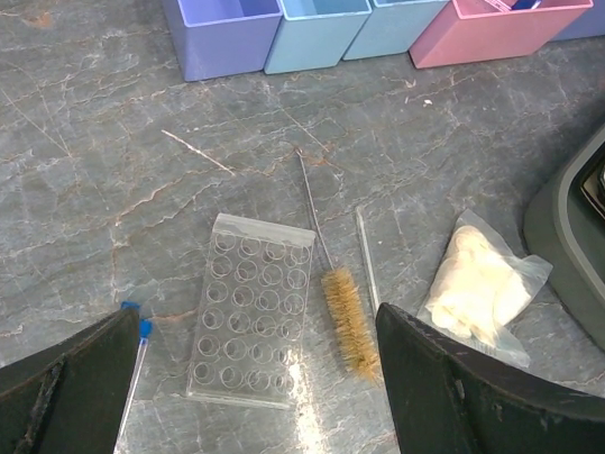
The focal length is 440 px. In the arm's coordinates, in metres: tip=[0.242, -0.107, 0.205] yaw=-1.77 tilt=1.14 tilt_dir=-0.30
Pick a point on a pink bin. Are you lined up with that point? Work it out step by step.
Pink bin: at (469, 30)
Where the gripper would land if it went straight down: (205, 347)
Offset right in the image ≈ 0.215 m
Offset up in the image ≈ 0.269 m
Image right, in the arm's axes = (cos(yaw), sin(yaw)) = (cos(-1.77), sin(-1.77)) = (-0.198, -0.980)
Image up, in the arm's axes = (-sin(yaw), cos(yaw)) = (0.980, -0.198)
Move = offset right × image right + offset up × image up = 0.215 × (-0.198, -0.980) + 0.269 × (0.980, -0.198) = (0.221, -0.264) m
Goal = tip + move = (0.242, -0.107) + (0.221, -0.264) = (0.463, -0.371) m
Length of the move = √(0.221² + (-0.264)²) = 0.344 m
Lined up (within 0.02 m)? 0.344 ≥ 0.02, so no
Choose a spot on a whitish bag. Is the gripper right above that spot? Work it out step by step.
Whitish bag: at (484, 285)
Where the gripper would land if it went straight down: (205, 347)
Offset right in the image ≈ 0.232 m
Offset up in the image ≈ 0.052 m
Image right, in the arm's axes = (cos(yaw), sin(yaw)) = (cos(-1.77), sin(-1.77)) = (-0.198, -0.980)
Image up, in the arm's axes = (-sin(yaw), cos(yaw)) = (0.980, -0.198)
Move = offset right × image right + offset up × image up = 0.232 × (-0.198, -0.980) + 0.052 × (0.980, -0.198) = (0.005, -0.238) m
Goal = tip + move = (0.242, -0.107) + (0.005, -0.238) = (0.247, -0.345) m
Length of the move = √(0.005² + (-0.238)²) = 0.238 m
Lined up (within 0.02 m)? 0.238 ≥ 0.02, so no
